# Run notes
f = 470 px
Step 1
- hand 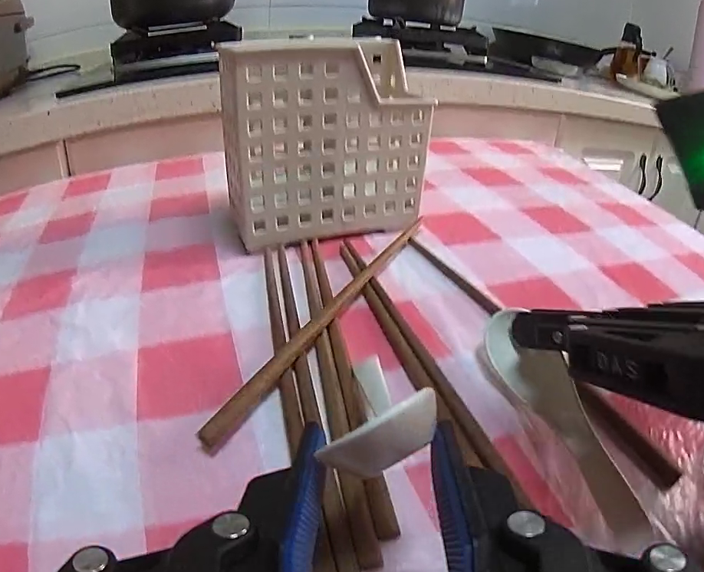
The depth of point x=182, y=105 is 498 millimetres.
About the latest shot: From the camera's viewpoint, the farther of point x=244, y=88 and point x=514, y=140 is point x=514, y=140.
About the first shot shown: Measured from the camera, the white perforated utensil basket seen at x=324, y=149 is 321 millimetres away.
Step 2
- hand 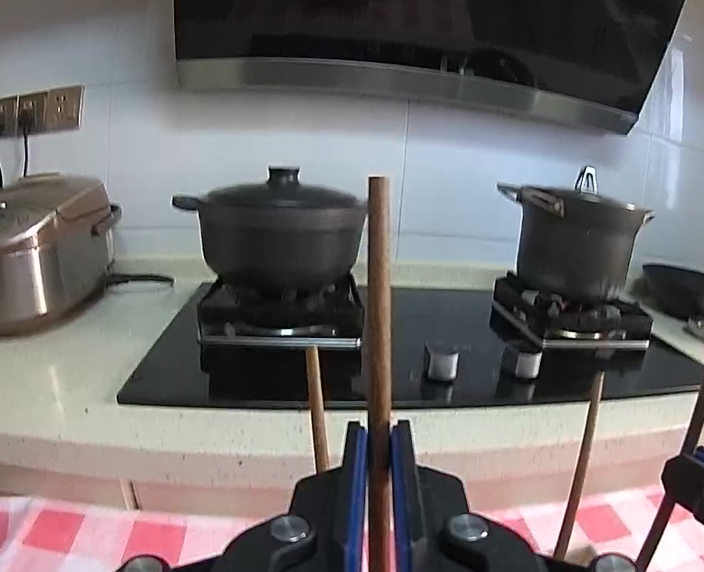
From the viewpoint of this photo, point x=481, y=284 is 945 millimetres away.
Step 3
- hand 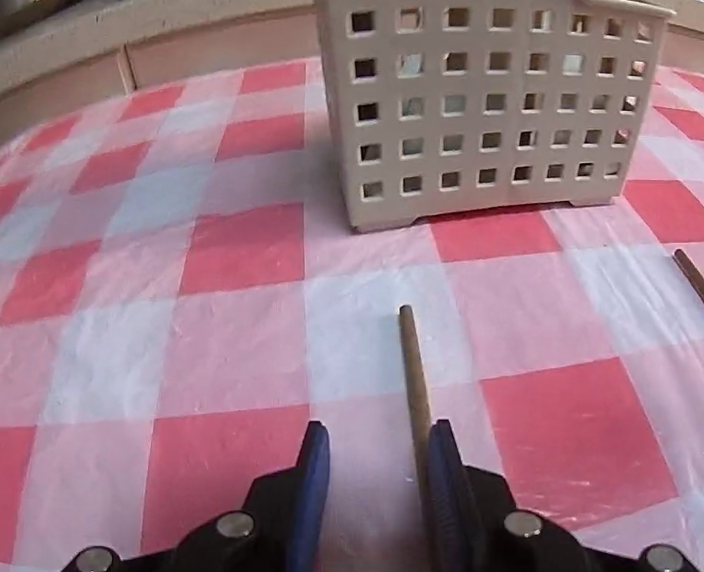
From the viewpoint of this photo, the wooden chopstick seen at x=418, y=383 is 154 millimetres away.
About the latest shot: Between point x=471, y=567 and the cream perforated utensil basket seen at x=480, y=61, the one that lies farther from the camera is the cream perforated utensil basket seen at x=480, y=61.
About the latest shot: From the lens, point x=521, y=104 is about 173 millimetres away.
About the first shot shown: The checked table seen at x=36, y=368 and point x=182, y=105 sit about 369 millimetres from each other.
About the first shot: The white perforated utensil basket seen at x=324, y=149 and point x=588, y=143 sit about 651 millimetres from each other.
